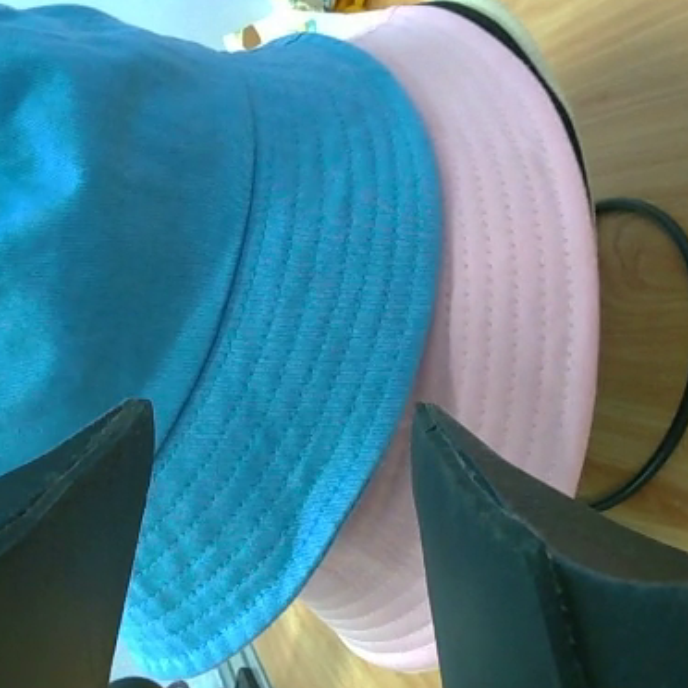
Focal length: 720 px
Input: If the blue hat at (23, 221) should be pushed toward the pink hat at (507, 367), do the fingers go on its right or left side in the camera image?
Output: left
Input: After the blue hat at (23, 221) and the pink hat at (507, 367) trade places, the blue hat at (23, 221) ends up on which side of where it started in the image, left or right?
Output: right
